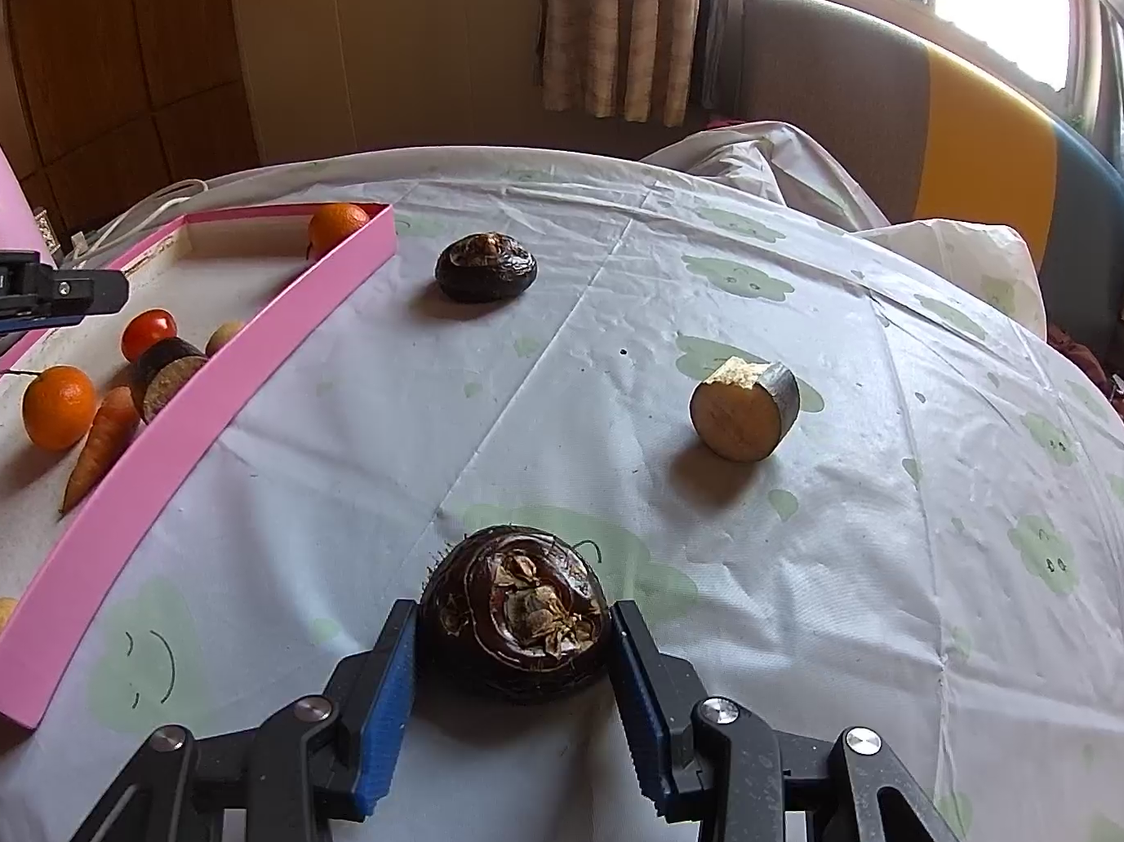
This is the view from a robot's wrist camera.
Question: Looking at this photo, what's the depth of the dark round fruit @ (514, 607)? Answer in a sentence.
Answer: The estimated depth of the dark round fruit @ (514, 607) from the camera is 10.7 cm.

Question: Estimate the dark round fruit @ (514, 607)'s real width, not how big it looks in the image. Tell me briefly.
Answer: Width-wise, the dark round fruit @ (514, 607) comes in at 4.4 cm.

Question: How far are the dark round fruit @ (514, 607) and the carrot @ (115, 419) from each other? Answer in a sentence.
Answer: A straight line from the dark round fruit @ (514, 607) to the carrot @ (115, 419) would be 17.4 cm long.

